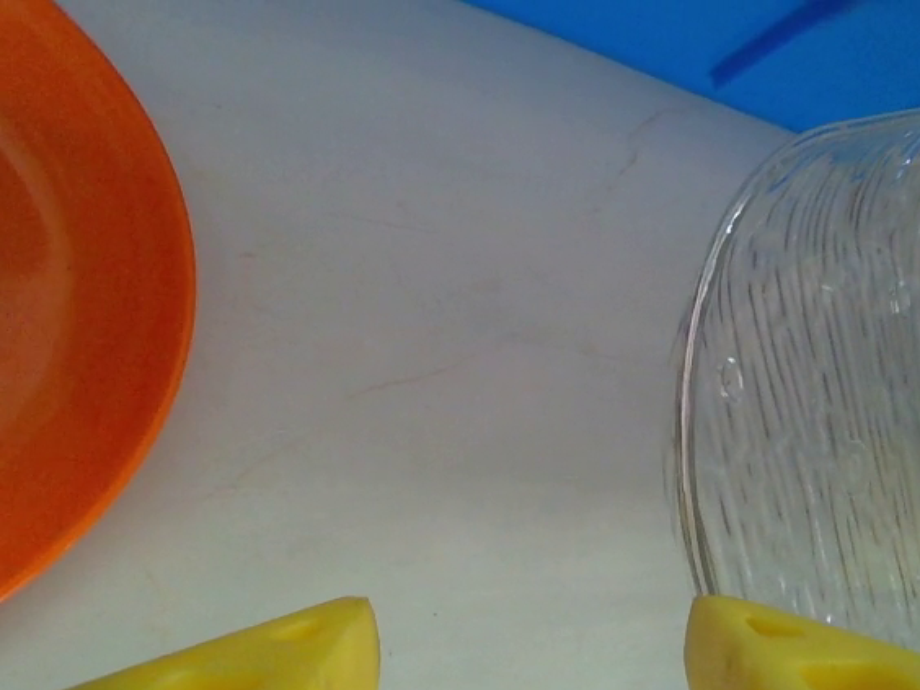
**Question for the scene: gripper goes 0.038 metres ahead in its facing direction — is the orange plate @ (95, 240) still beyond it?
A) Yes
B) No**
A) Yes

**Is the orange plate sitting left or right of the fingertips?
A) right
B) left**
B) left

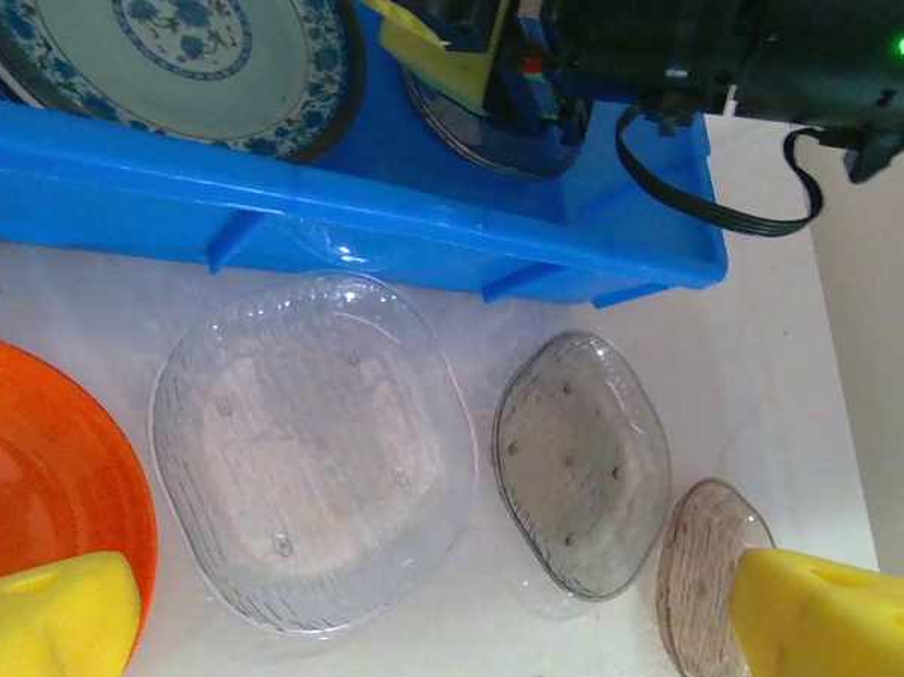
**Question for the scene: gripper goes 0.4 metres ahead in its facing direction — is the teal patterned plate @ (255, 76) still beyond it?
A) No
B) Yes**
A) No

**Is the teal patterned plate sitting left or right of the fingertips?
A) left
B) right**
A) left

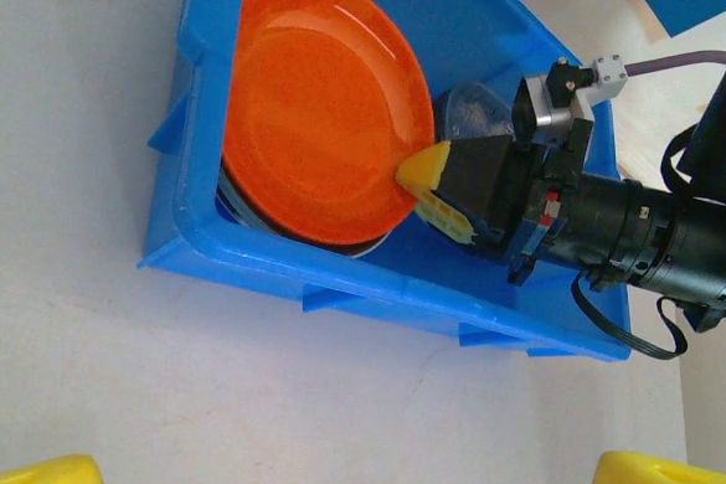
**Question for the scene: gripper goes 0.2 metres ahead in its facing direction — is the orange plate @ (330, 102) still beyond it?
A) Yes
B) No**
A) Yes

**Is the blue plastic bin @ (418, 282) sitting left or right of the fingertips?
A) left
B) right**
B) right

